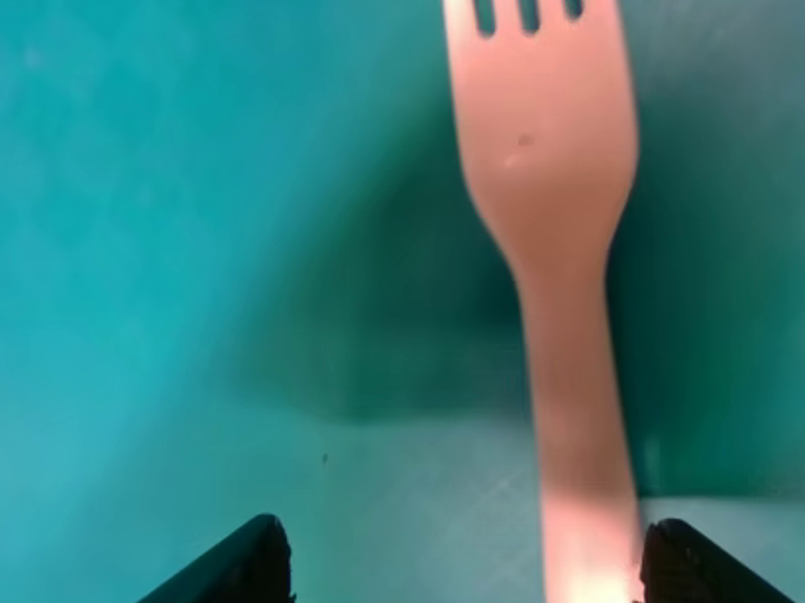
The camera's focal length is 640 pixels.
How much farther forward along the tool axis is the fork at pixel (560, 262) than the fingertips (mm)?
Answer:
That'd be 23 millimeters.
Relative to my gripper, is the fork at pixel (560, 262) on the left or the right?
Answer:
Hmm, right.
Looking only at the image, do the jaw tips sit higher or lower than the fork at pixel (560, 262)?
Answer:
The jaw tips are lower in the image.
